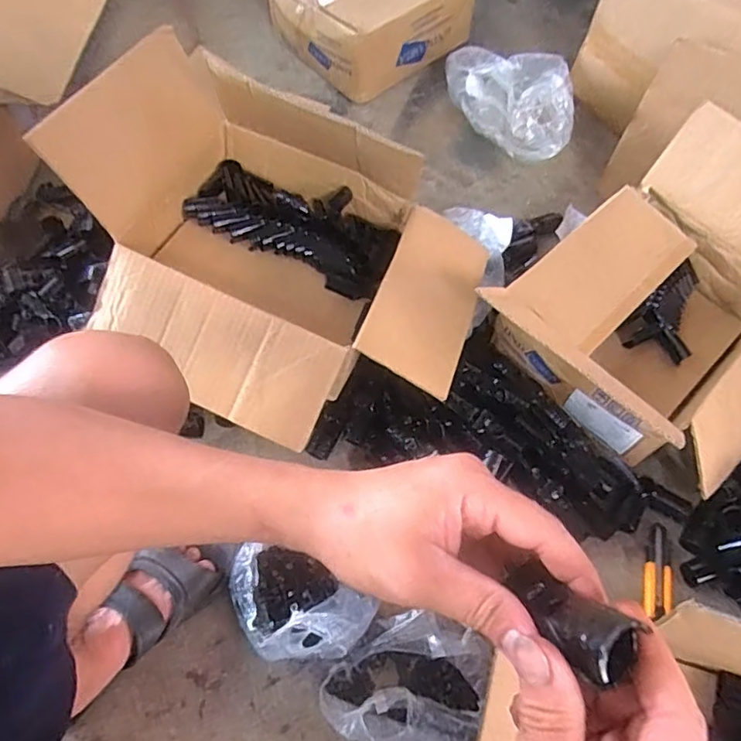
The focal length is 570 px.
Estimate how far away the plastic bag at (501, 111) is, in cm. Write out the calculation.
Edge pixels: (448, 93), (573, 93)
Actual size: about 22.2 cm
Size in pixels = 573 - 448 = 125 px
Depth = focal length * actual size / size in pixels = 570 * 22.2 / 125 = 101.2 cm
